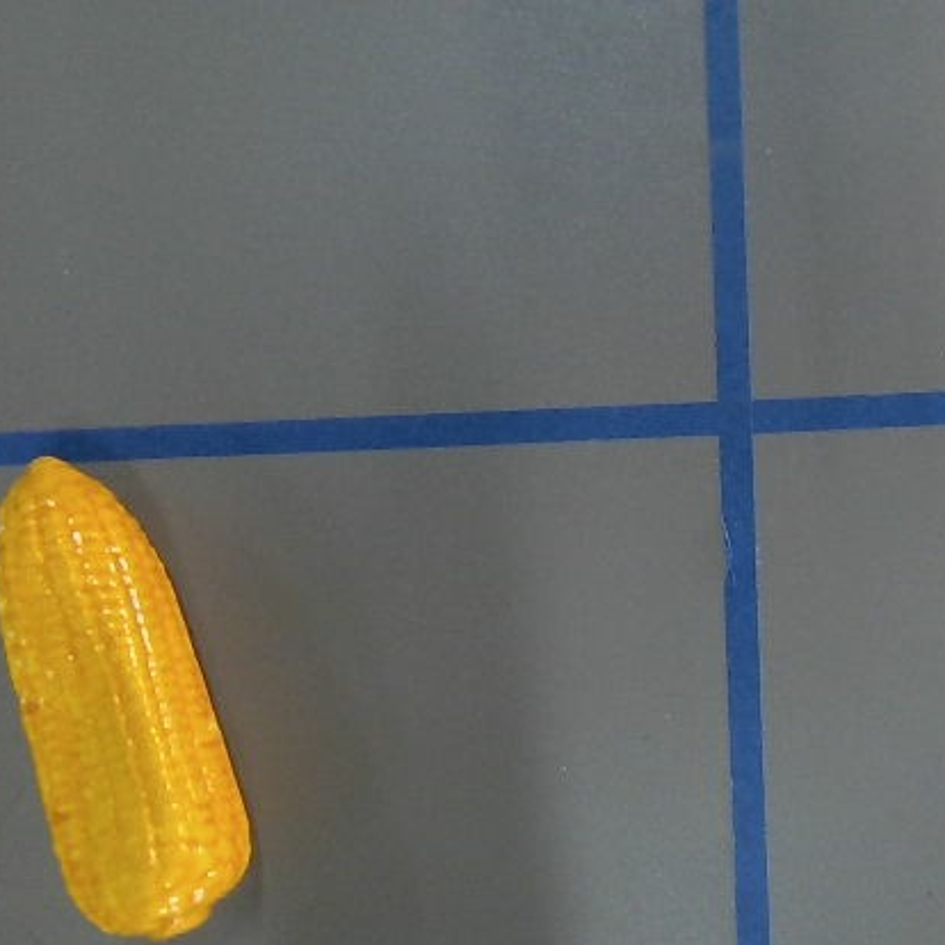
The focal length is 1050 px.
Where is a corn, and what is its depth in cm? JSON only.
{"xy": [138, 786], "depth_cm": 28.0}
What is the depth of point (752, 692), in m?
0.32
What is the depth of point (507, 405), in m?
0.32
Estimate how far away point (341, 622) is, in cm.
31.8
